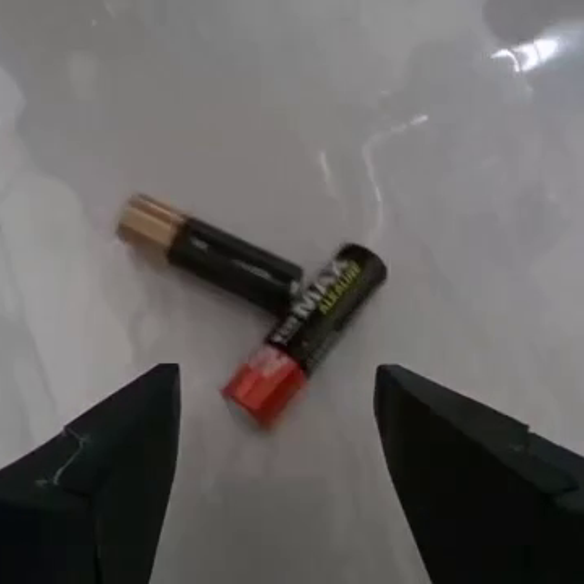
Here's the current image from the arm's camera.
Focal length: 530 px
(1) Say whether the red-ended battery seen at (266, 382) is less than 2 cm from the pincer tips.
Solution: Yes.
(2) In the wrist camera image, what side-to-side and up-down translation aligns the tool tip with the brown-tipped battery seen at (169, 234)? Reply in plain English.
Solution: 2.5 cm to the left and 2.3 cm up should do it.
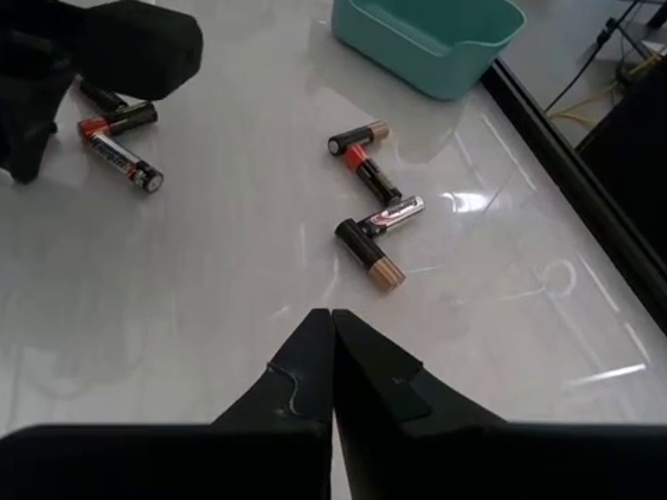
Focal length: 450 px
(3) Say whether the teal plastic bin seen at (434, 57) is less than 40 cm from the pincer tips.
Solution: Yes.
(4) In the wrist camera image, what side-to-side and up-down translation aligns the tool tip with the battery seen at (121, 159)? Reply in plain English.
Solution: 10.6 cm to the left and 1.5 cm up should do it.
